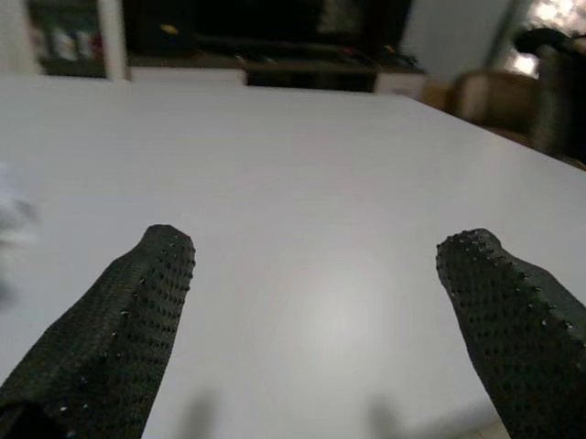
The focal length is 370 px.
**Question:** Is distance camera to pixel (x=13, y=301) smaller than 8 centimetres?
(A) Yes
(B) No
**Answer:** (B)

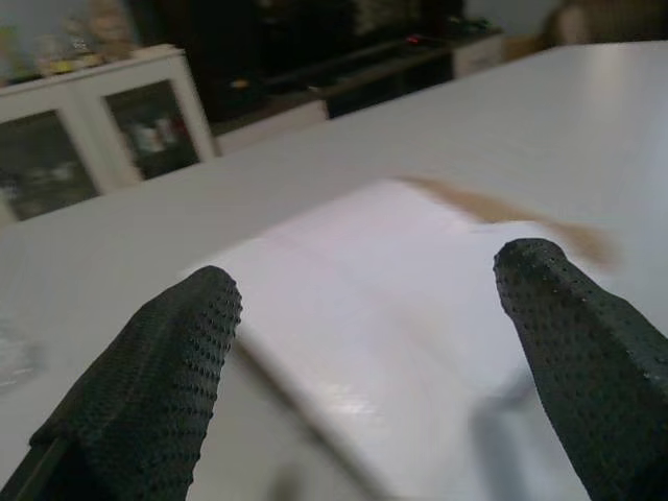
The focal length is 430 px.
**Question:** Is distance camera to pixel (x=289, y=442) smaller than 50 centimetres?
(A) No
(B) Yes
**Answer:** (B)

